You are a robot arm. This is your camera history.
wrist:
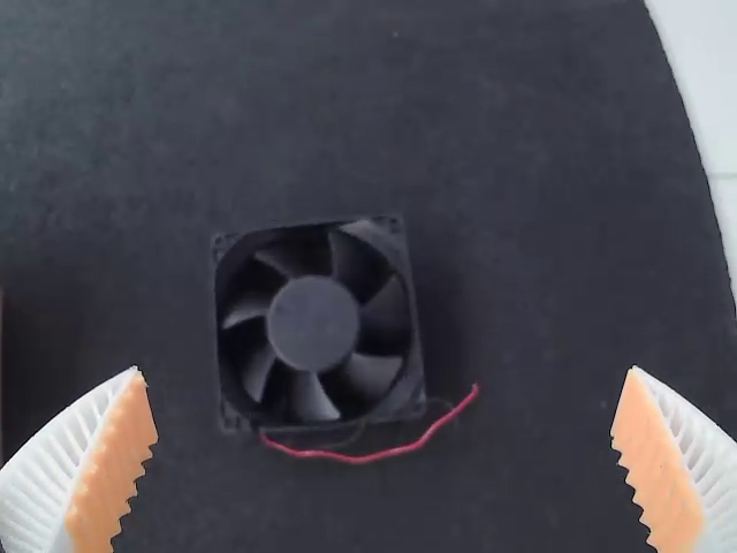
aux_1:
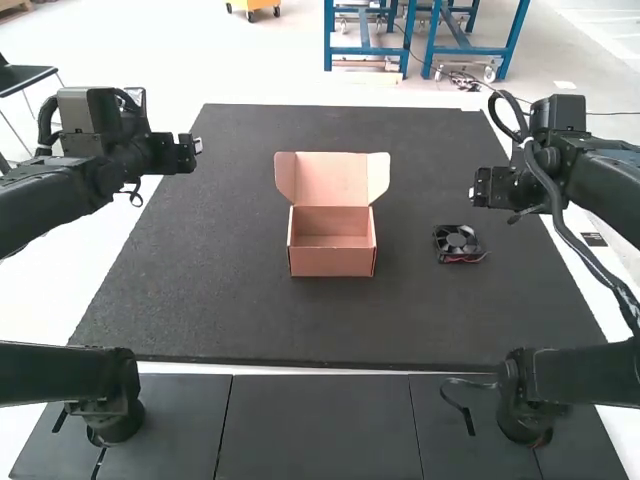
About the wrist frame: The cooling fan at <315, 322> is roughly 91 mm across.
